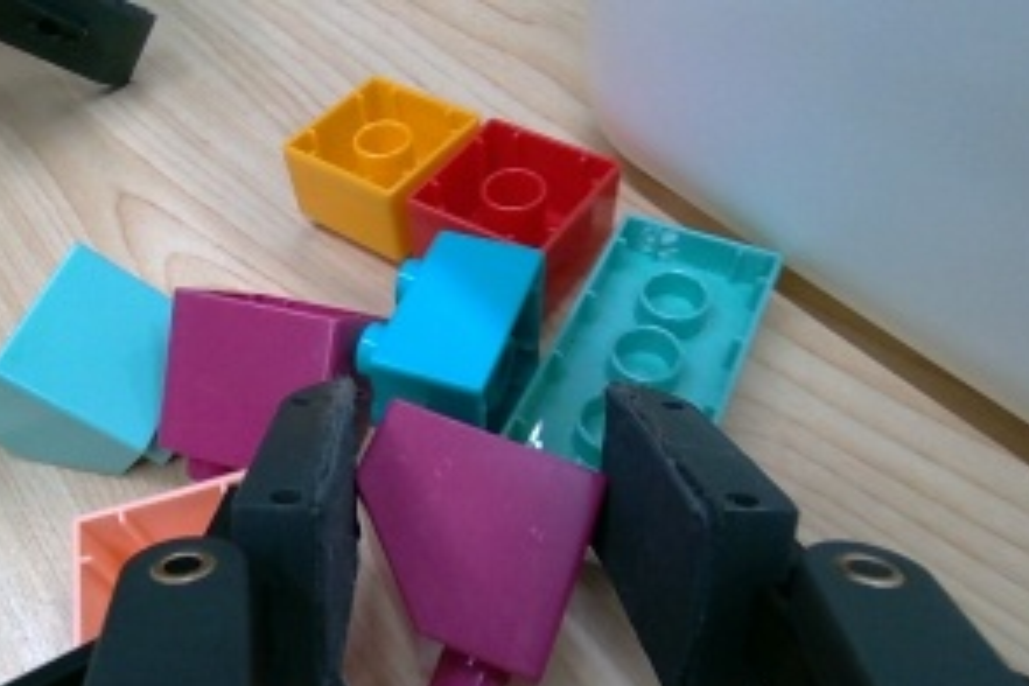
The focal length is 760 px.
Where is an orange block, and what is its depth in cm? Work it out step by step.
Pixel: (379, 159)
Edge pixels: (330, 229), (408, 88)
Apparent span = √((408 − 330)² + (229 − 88)²) = 161 px
Physical span ≈ 3.7 cm
Depth = focal length × physical span / apparent span = 760 × 3.7 / 161 = 17.5 cm
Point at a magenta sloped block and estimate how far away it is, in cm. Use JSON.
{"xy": [484, 533], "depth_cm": 8.9}
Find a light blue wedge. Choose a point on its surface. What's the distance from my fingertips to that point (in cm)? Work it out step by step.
Where the fingertips would meet: pixel (478, 463), depth ≈ 11.2 cm
Light blue wedge: pixel (71, 358), depth ≈ 13.3 cm
Forward = object depth − fingertip depth = 13.3 − 11.2 = 2.1 cm
Right of the fingertips ≈ -7.0 cm
Down from the fingertips ≈ -1.7 cm
Straight-line distance = √(forward² + right² + down²) = √(2.1² + (-7.0)² + (-1.7)²) = 7.5 cm
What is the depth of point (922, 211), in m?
0.12
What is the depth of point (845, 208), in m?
0.13
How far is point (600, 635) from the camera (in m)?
0.12
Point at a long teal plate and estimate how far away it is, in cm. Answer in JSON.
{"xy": [656, 330], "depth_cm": 13.9}
